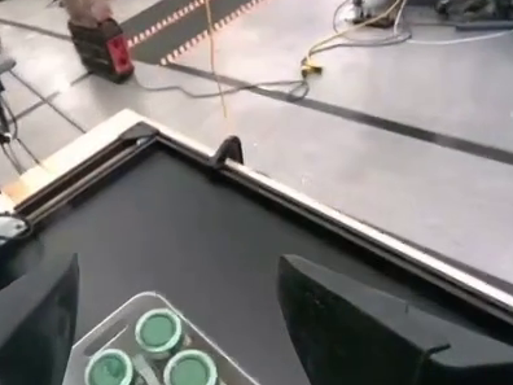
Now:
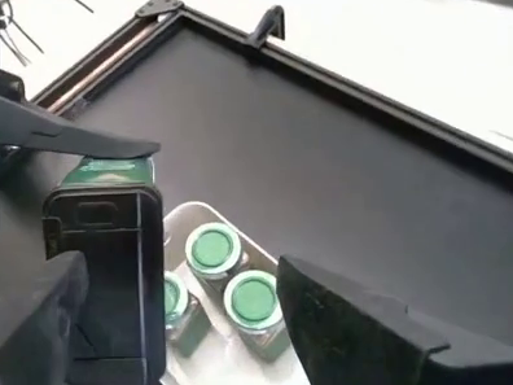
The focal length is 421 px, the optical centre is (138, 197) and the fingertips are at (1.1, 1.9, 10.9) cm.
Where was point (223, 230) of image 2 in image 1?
[168, 314]
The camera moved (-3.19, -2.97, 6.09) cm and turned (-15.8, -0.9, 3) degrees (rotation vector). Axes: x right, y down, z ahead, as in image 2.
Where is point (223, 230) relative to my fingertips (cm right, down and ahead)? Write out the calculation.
Match in image 1: (168, 314)
Lens distortion: small
Corrected for the turn = (168, 314) rotated by (15.8, 0.9, -3) degrees = (176, 193)
Disparity in x = 176 - 223 = -47 px
Pixels from centre = 176 - 138 = 38 px
Depth = (focal length * move right - pixels from centre * move ahead) / disparity = (421 * (-3.19) - 38 * 6.09) / (-47) = (-1342.99 - 231.42) / (-47) = -1574.41 / (-47) = 33.5 cm
Right of the camera = (x - centre x) * depth / focal length = (223 - 138) * 33.5 / 421 = 6.8 cm
Down from the camera = (y - centre y) * depth / focal length = (230 - 197) * 33.5 / 421 = 2.6 cm
From the fingertips = (right, down, depth) - fingertips = (6.8, 2.6, 33.5) - (1.1, 1.9, 10.9) = (5.7, 0.7, 22.6) cm
Between the fingers? no
